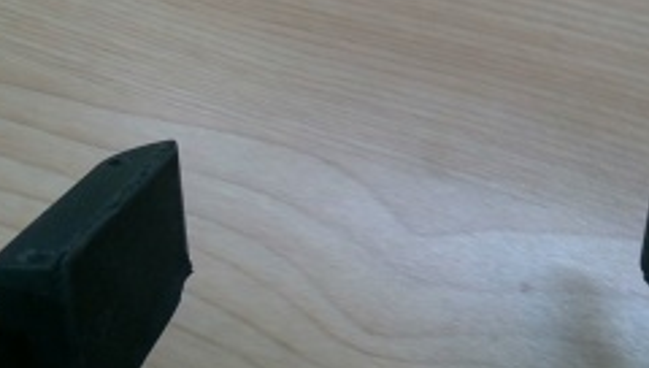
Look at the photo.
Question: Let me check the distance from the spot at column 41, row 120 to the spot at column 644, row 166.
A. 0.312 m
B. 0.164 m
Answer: B.

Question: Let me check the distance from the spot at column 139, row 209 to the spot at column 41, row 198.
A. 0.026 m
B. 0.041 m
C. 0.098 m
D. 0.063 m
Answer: C.

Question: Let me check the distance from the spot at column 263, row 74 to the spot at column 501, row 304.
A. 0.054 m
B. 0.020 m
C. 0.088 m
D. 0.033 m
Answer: C.

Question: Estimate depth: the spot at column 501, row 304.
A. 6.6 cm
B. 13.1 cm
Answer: B.

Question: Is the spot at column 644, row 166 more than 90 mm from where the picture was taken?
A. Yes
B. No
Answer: A.

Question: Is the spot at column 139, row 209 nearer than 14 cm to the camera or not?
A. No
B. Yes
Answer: B.

